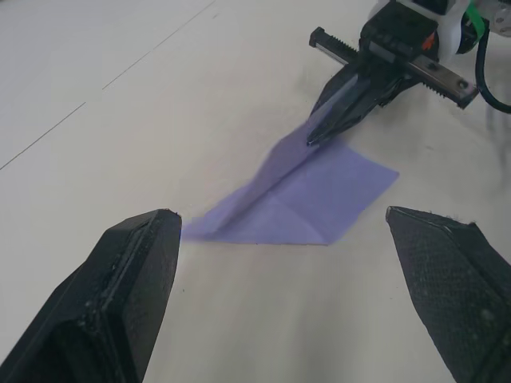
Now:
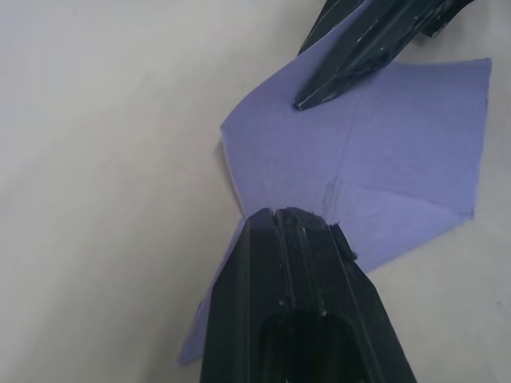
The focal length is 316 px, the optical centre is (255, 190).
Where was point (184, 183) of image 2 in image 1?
[244, 181]
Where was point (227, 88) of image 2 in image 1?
[268, 136]
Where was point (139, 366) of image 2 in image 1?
[222, 252]
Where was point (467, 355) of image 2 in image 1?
[367, 259]
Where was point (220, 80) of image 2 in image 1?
[265, 132]
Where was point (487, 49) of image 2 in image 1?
[419, 118]
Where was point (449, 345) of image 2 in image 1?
[359, 255]
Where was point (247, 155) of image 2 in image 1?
[275, 169]
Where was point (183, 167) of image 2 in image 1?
[244, 174]
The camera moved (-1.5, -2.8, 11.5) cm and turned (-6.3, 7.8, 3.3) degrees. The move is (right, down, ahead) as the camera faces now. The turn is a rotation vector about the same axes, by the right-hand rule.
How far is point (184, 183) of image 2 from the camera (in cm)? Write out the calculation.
Match in image 1: (244, 181)
Lens distortion: small
Without the rotation = (244, 181) rotated by (6.3, -7.8, -3.3) degrees = (199, 147)
Disparity in y = 147 - 183 = -36 px
Pixels from centre = 147 - 190 = -43 px
Depth = (focal length * move down - pixels from centre * move ahead) / disparity = (316 * (-2.8) - (-43) * 11.5) / (-36) = (-884.8 - (-494.5)) / (-36) = -390.3 / (-36) = 10.8 cm
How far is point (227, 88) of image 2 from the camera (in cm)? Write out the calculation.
Match in image 1: (268, 136)
Lens distortion: small
Without the rotation = (268, 136) rotated by (6.3, -7.8, -3.3) degrees = (220, 100)
Disparity in y = 100 - 88 = 12 px
Pixels from centre = 100 - 190 = -90 px
Depth = (focal length * move down - pixels from centre * move ahead) / disparity = (316 * (-2.8) - (-90) * 11.5) / 12 = (-884.8 - (-1035)) / 12 = 150.2 / 12 = 12.5 cm
